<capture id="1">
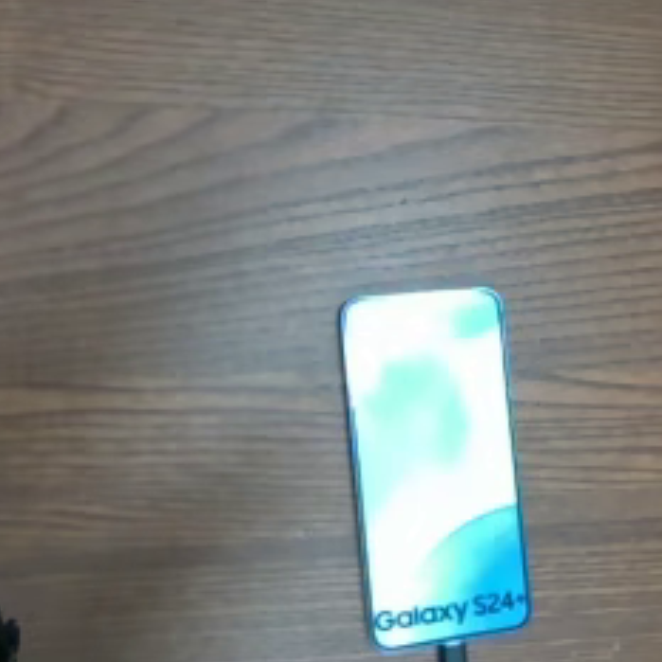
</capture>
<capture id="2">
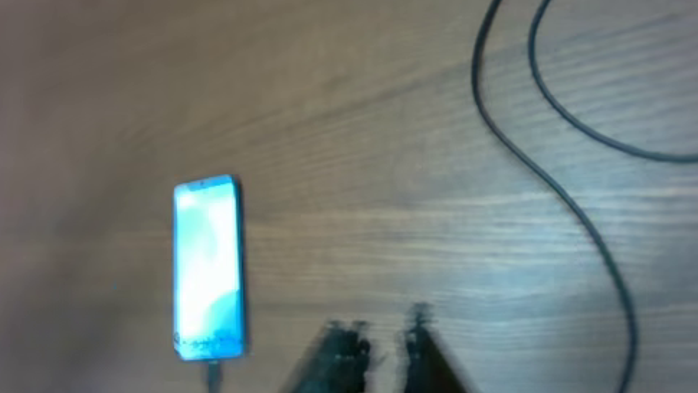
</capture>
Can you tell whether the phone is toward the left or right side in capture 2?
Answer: left
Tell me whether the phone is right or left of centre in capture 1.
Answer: right
